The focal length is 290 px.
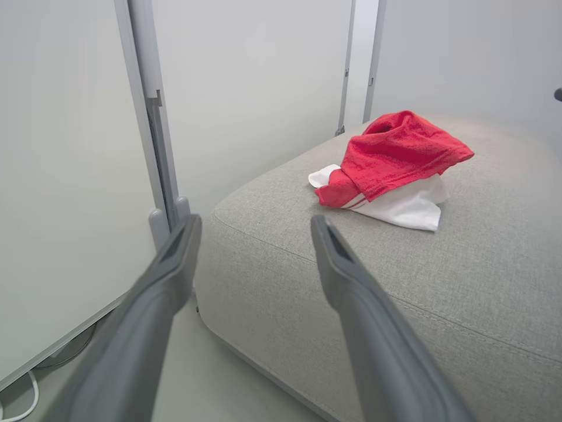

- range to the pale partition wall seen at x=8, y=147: 39.9 cm
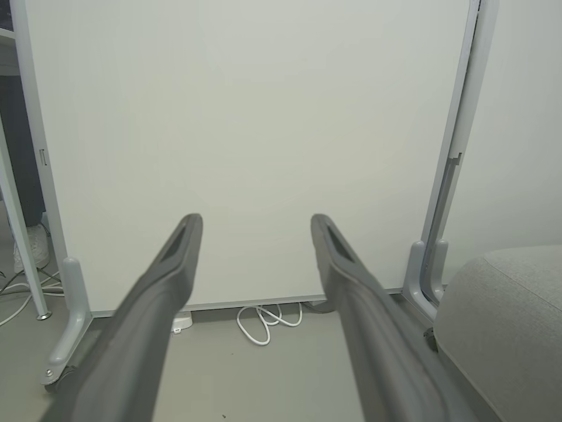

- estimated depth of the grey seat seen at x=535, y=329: 46.3 cm
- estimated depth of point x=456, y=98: 74.8 cm
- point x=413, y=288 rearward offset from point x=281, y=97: 27.9 cm
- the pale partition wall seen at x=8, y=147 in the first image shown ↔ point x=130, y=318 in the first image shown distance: 52.3 cm
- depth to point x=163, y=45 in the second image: 56.8 cm
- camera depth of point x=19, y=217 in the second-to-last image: 43.8 cm
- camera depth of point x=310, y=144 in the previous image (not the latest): 130.2 cm
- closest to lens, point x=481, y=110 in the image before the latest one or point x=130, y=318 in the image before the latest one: point x=130, y=318 in the image before the latest one
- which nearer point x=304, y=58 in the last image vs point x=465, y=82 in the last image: point x=304, y=58 in the last image
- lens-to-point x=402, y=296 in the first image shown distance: 31.5 cm
